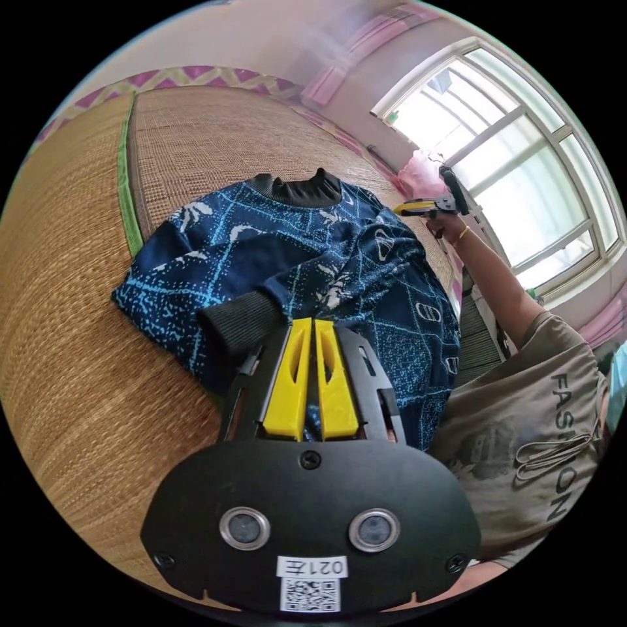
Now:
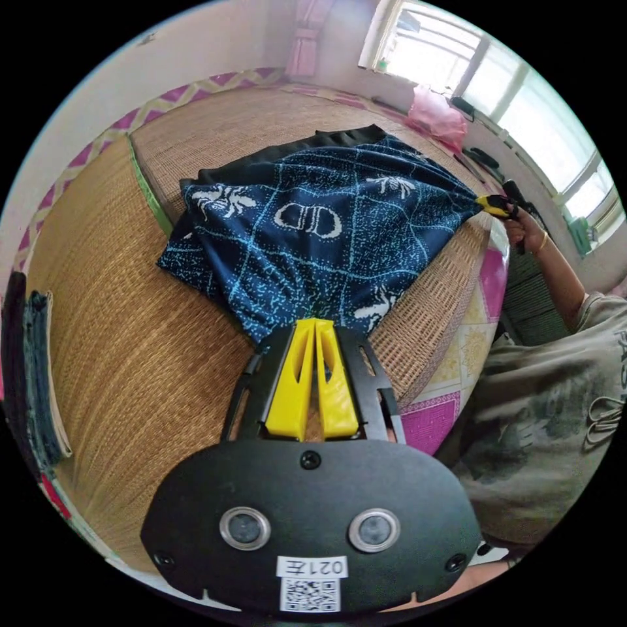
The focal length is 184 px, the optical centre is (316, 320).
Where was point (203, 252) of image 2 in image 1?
[181, 301]
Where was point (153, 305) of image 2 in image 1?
[103, 362]
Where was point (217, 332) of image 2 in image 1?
[200, 419]
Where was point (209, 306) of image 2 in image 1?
[188, 382]
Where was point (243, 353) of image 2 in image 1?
hidden
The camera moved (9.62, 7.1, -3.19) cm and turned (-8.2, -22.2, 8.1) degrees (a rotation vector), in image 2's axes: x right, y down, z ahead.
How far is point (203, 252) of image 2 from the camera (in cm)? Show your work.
Same point in image 1: (181, 301)
Lens distortion: too large to triangulate
Estimated depth ≈ 23.7 cm
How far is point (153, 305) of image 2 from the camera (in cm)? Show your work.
Same point in image 1: (103, 362)
Lens distortion: too large to triangulate
Estimated depth ≈ 21.8 cm
